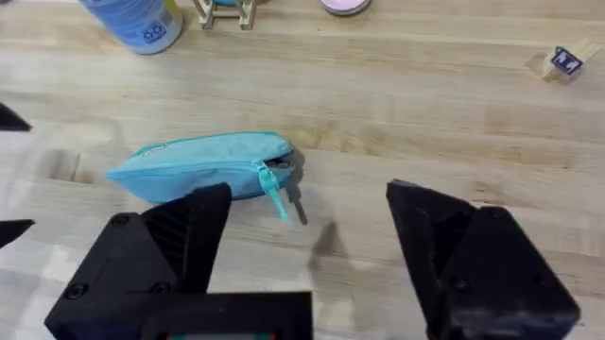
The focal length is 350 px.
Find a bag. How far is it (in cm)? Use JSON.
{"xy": [203, 167], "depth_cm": 38.9}
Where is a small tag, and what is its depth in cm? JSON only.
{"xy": [566, 60], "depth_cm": 40.8}
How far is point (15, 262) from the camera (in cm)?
49.2
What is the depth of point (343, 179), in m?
0.456
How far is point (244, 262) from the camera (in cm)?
44.5
